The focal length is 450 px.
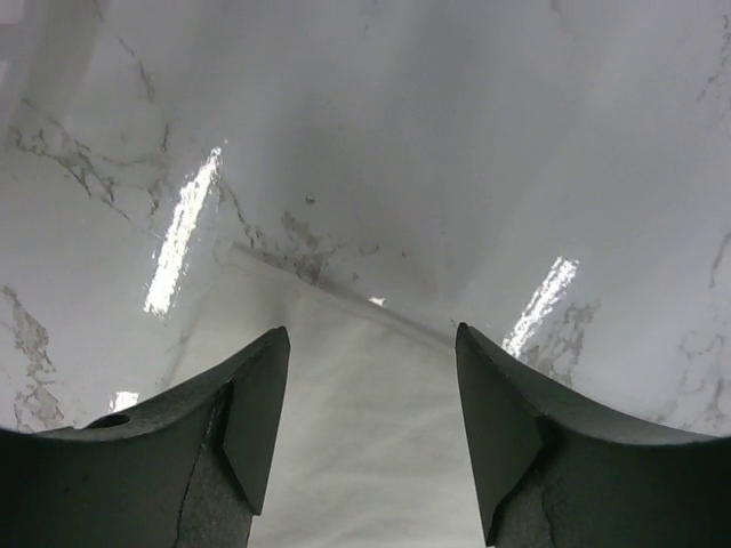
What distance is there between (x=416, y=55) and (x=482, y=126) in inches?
1.15

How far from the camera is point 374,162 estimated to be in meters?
0.139

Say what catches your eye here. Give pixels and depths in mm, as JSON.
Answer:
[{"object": "white t-shirt", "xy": [355, 458], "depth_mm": 192}]

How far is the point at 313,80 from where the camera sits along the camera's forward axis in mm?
127

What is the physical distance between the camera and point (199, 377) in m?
0.097

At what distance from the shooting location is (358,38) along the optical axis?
0.124 meters

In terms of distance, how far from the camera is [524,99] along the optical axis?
0.135 m

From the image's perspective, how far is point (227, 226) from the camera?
0.143 m

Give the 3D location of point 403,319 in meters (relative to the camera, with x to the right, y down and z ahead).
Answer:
(0.012, 0.016, 0.164)

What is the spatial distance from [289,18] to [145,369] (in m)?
0.128

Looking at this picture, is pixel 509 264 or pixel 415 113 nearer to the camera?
pixel 415 113

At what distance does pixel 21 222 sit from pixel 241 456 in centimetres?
10.4

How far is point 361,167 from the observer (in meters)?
0.139

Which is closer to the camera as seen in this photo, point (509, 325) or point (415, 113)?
point (415, 113)

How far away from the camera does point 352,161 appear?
138 mm

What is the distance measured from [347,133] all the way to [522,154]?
0.056 meters

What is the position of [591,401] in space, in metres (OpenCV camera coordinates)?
(0.040, 0.023, 0.082)

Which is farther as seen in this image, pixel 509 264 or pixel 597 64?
pixel 509 264
